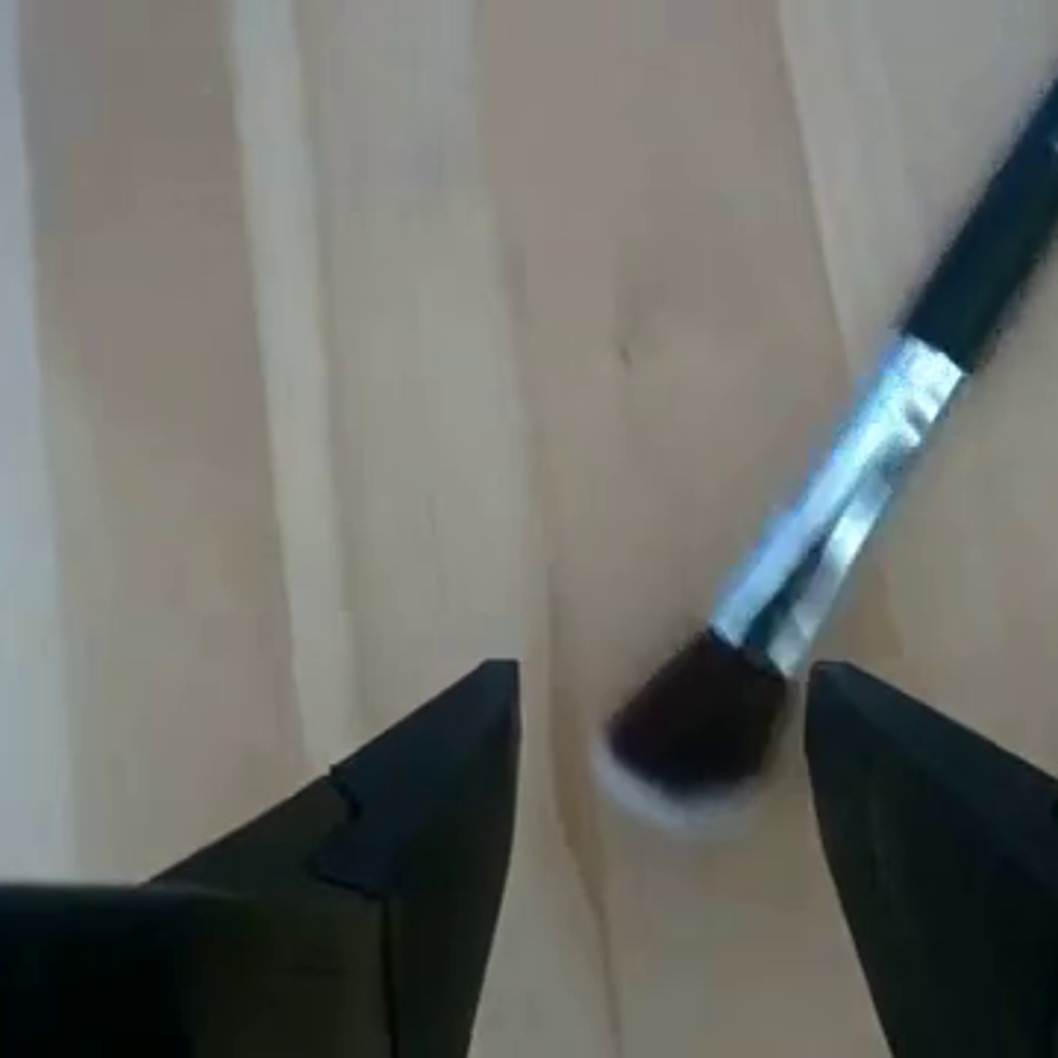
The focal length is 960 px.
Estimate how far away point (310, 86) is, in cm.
16.6
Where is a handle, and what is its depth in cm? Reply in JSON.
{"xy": [1038, 180], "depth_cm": 12.6}
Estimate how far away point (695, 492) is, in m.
0.14
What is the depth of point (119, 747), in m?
0.17
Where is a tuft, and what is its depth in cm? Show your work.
Pixel: (683, 730)
Edges: (645, 819), (739, 650)
Size in the image = sqrt((739 - 645)^2 + (819 - 650)^2) = 193 px
True size: about 2.8 cm
Distance from the camera = focal length * true size / size in the image = 960 * 2.8 / 193 = 13.9 cm
